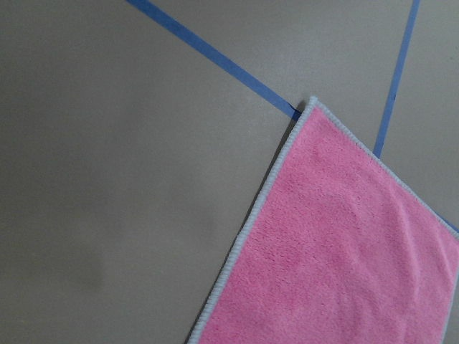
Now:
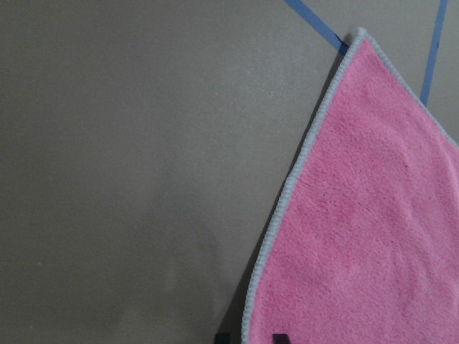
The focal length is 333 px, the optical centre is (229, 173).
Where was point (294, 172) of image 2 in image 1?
[244, 230]
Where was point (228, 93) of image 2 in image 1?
[185, 167]
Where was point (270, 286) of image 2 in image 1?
[217, 329]
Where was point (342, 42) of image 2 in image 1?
[295, 110]
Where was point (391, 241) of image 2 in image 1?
[336, 285]
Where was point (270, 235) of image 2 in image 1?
[218, 286]
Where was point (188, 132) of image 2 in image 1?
[148, 204]
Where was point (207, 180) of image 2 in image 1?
[165, 243]
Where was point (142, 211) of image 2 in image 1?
[108, 273]
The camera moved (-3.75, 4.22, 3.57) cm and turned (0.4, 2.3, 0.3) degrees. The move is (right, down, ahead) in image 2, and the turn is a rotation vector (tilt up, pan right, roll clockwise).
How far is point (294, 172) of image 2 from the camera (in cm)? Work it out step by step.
Same point in image 1: (244, 230)
Lens distortion: small
With the camera's turn undone = (244, 230) rotated by (-0.4, -2.3, -0.3) degrees = (231, 232)
Disparity in x = 231 - 294 = -63 px
Pixels from centre = 231 - 229 = 2 px
Depth = (focal length × move right - pixels from centre × move ahead) / disparity = (333 × (-3.75) - 2 × 3.57) / (-63) = (-1248.75 - 7.14) / (-63) = -1255.89 / (-63) = 19.9 cm
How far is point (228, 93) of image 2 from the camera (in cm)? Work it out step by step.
Same point in image 1: (185, 167)
Lens distortion: small
With the camera's turn undone = (185, 167) rotated by (-0.4, -2.3, -0.3) degrees = (171, 170)
Disparity in y = 170 - 93 = 77 px
Pixels from centre = 170 - 173 = -3 px
Depth = (focal length × move down - pixels from centre × move ahead) / disparity = (333 × 4.22 - (-3) × 3.57) / 77 = (1405.26 - (-10.71)) / 77 = 1415.97 / 77 = 18.4 cm
